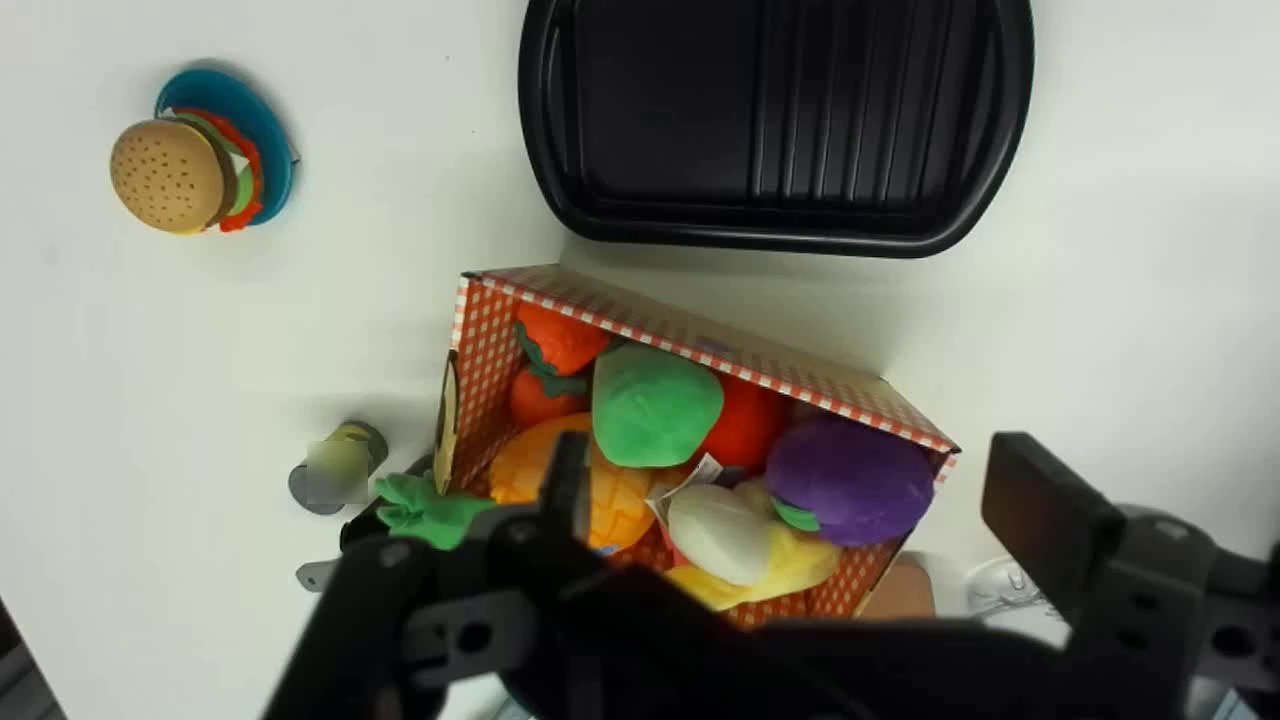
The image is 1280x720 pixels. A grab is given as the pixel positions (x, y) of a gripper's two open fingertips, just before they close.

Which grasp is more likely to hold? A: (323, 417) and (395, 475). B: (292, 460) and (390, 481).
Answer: B

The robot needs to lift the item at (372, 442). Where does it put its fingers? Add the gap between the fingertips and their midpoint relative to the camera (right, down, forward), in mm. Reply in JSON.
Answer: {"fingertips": [[305, 437], [374, 495]], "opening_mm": 65, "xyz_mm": [-224, 77, 542]}

